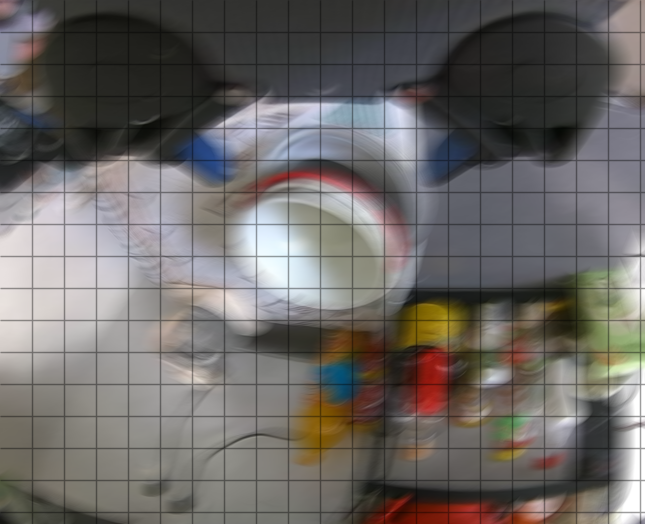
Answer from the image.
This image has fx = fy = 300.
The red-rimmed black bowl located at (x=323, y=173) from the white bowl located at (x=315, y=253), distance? 0.127 meters
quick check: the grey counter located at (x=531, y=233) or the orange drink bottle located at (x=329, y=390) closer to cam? the grey counter
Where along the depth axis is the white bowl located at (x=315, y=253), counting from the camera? 0.359 meters
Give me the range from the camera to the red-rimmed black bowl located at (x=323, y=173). 0.253 meters
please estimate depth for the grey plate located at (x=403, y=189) 0.303 meters
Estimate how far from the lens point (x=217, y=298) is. 0.630 meters
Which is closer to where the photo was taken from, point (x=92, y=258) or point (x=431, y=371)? point (x=431, y=371)
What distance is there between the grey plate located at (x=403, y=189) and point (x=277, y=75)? 0.267 meters
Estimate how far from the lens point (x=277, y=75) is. 0.053 meters
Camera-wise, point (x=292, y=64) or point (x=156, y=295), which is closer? point (x=292, y=64)
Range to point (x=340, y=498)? 0.427 meters
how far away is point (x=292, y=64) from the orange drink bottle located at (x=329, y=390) 0.553 meters
